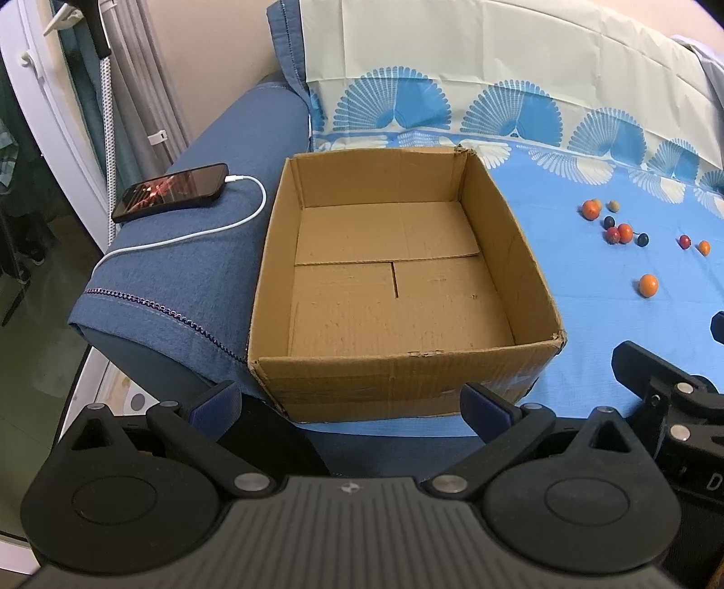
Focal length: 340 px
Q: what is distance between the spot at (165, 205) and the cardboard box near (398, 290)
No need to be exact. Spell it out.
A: twelve inches
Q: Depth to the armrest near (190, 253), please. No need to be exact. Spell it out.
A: thirteen inches
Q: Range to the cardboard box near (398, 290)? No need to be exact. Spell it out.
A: seventeen inches
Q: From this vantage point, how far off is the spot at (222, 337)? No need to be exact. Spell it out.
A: thirteen inches
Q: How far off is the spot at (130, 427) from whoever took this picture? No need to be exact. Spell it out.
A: three inches
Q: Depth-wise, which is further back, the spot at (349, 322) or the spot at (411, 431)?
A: the spot at (349, 322)
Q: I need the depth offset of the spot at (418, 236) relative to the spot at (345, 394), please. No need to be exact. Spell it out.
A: seven inches
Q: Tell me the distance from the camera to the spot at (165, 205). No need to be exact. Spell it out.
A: fourteen inches
